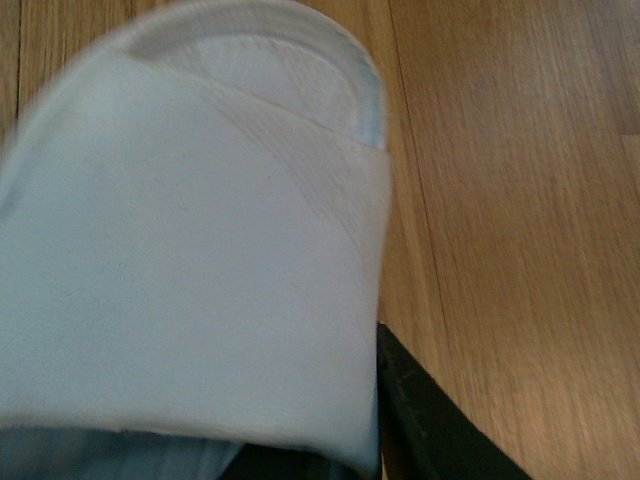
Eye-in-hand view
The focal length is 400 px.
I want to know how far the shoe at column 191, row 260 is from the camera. 3 in
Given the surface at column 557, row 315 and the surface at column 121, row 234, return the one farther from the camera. the surface at column 557, row 315
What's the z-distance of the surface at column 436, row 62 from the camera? 7 in
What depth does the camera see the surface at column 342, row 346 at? 3 in
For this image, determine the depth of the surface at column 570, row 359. 6 in
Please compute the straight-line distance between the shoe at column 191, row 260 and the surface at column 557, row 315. 6 in
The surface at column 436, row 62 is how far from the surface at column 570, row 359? 6 in
